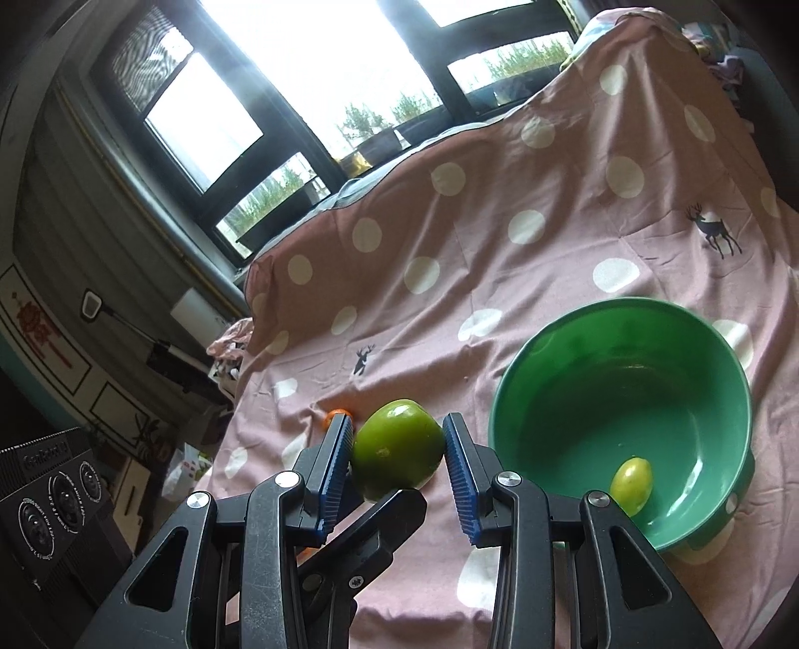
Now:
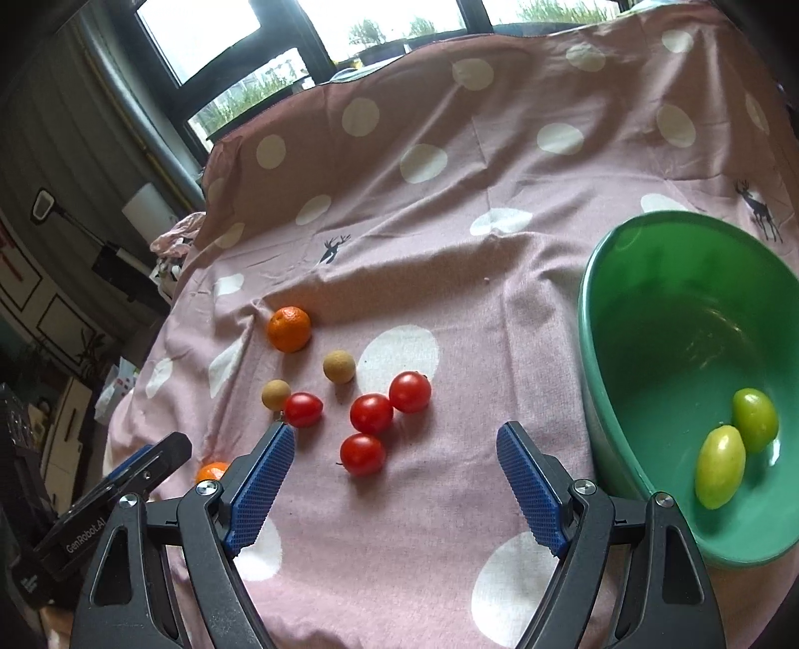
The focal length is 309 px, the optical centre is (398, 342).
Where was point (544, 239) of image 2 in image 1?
[501, 343]
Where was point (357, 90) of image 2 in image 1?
[359, 211]
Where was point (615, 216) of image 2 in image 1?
[569, 297]
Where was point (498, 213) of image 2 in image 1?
[479, 315]
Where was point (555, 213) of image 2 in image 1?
[519, 308]
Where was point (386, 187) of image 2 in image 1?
[396, 300]
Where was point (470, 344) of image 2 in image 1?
hidden
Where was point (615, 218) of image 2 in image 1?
[569, 299]
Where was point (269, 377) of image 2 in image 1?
hidden
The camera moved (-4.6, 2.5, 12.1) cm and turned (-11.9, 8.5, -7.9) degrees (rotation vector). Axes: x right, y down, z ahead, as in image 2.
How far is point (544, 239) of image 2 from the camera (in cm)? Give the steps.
Same point in image 1: (501, 343)
Lens distortion: too large to triangulate
Estimated depth ≈ 21.1 cm
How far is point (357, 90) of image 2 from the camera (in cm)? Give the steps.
Same point in image 1: (359, 211)
Lens distortion: too large to triangulate
Estimated depth ≈ 38.7 cm
